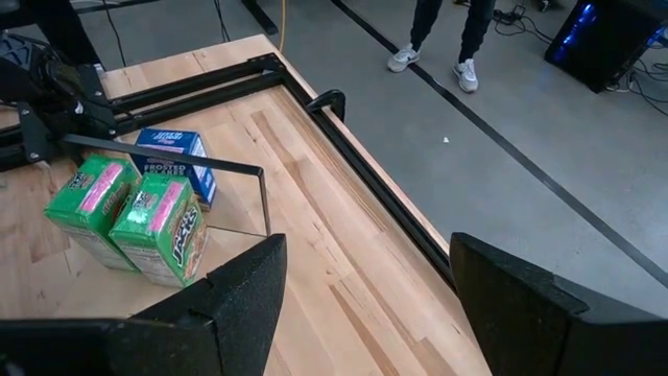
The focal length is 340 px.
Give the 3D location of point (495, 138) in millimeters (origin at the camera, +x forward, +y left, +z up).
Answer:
(1869, -853, 276)

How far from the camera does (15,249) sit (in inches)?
17.35

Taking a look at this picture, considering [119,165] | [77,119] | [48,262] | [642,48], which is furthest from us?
[642,48]

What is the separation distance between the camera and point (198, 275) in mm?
397

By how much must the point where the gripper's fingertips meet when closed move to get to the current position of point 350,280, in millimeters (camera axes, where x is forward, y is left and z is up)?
(348, -3, -105)

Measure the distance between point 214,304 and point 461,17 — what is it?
121.64 inches

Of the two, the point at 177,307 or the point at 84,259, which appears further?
the point at 84,259

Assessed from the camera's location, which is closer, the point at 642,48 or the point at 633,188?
the point at 633,188

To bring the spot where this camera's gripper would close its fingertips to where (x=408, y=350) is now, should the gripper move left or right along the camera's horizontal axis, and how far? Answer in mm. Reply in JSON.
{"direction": "right", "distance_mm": 72}

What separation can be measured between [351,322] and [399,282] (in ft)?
0.28

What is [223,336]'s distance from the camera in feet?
0.20

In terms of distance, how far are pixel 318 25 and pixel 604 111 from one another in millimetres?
1944

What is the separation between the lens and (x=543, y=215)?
5.208 feet

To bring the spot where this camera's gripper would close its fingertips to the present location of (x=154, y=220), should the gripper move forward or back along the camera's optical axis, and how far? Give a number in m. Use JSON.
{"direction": "forward", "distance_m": 0.189}

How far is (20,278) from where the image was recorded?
42.0 cm

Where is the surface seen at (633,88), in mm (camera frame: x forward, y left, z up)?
(2212, -1920, 658)

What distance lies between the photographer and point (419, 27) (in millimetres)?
2008

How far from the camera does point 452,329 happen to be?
430 millimetres

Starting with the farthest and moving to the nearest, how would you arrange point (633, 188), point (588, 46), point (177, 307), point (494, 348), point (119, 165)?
point (588, 46)
point (633, 188)
point (119, 165)
point (494, 348)
point (177, 307)

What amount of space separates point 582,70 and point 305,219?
2522 mm

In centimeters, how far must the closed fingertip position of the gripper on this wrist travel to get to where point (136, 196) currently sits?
28.1

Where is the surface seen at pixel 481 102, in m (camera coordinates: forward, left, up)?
(2.039, -0.849, 0.514)

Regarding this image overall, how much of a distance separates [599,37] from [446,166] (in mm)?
1384

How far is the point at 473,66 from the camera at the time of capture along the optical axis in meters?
2.10

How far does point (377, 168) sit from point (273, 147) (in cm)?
18.0

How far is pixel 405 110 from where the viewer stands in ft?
6.38

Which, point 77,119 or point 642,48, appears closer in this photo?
point 77,119
